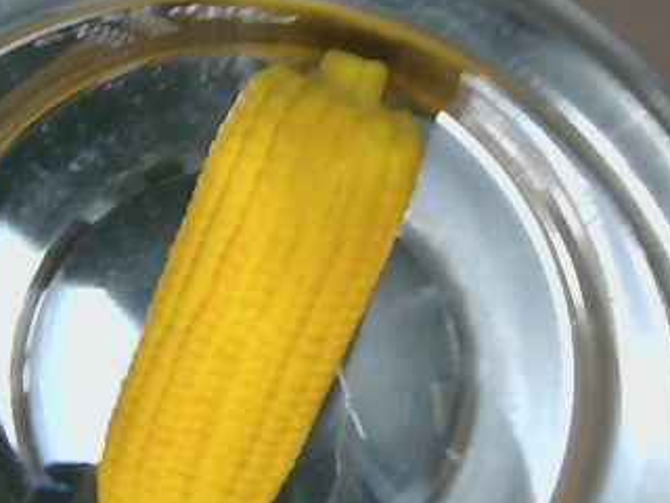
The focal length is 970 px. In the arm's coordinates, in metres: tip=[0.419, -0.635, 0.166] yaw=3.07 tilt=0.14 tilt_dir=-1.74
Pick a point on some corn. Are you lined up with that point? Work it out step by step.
Corn: at (304, 185)
Going straight down, the gripper lands at: (356, 335)
Gap right in the image ≈ -0.013 m
Gap up in the image ≈ 0.047 m
Image right, in the arm's axes = (cos(yaw), sin(yaw)) = (cos(3.07), sin(3.07)) = (-0.997, 0.072)
Image up, in the arm's axes = (-sin(yaw), cos(yaw)) = (-0.072, -0.997)
Move = gap right × image right + gap up × image up = -0.013 × (-0.997, 0.072) + 0.047 × (-0.072, -0.997) = (0.010, -0.048) m
Goal = tip + move = (0.419, -0.635) + (0.010, -0.048) = (0.429, -0.683) m
Distance to move = √(0.010² + (-0.048)²) = 0.049 m
Lined up (within 0.02 m)? 0.049 ≥ 0.02, so no
